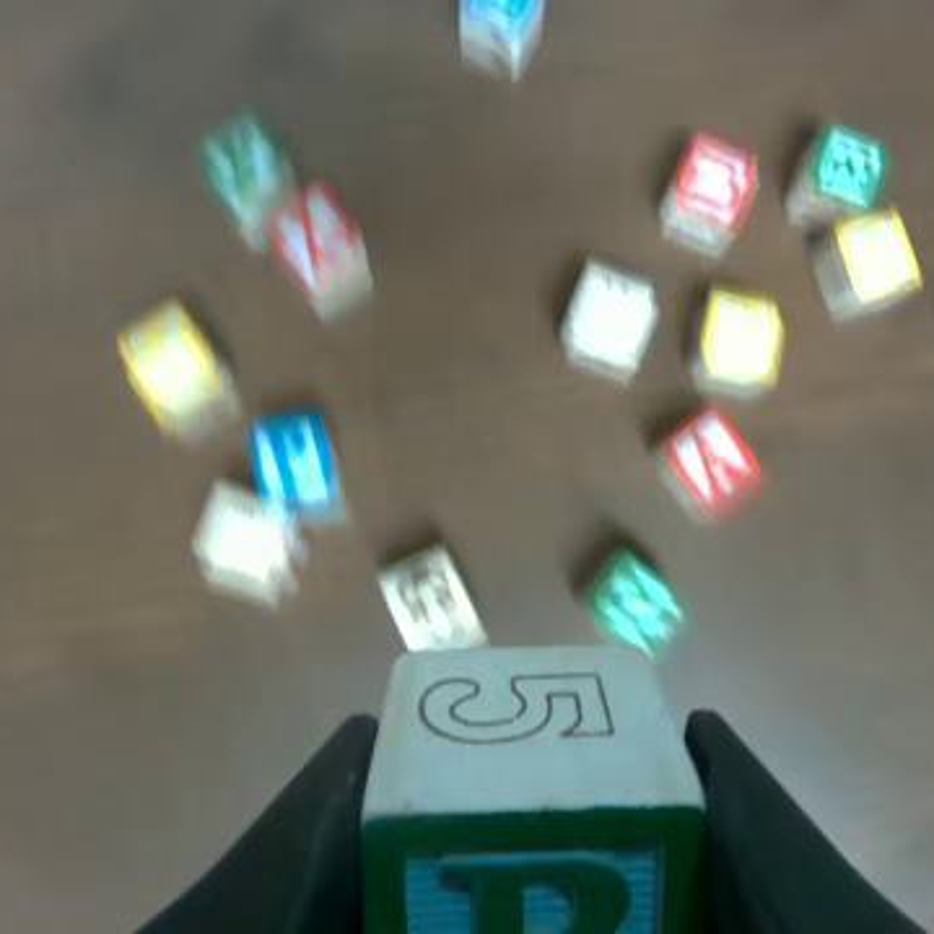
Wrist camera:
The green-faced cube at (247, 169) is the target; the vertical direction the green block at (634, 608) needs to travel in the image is up.
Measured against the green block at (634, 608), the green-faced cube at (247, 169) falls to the left in the image.
